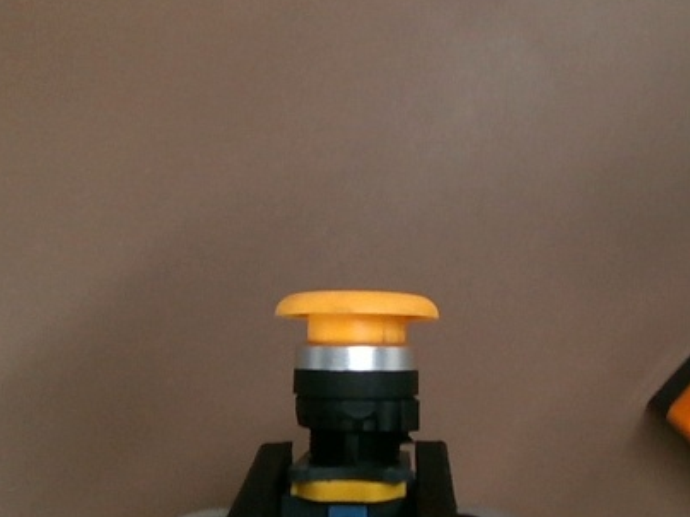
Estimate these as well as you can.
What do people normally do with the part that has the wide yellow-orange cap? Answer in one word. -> Press
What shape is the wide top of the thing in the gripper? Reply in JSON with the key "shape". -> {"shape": "mushroom"}
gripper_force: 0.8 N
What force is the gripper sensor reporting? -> The gripper sensor is reporting a force of 0.8 N.
Report the depth value at the button at x=356, y=336. Use centimeters. Return JSON. -> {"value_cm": 14.5}
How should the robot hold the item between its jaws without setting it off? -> Grip the body, avoid pressing the cap.
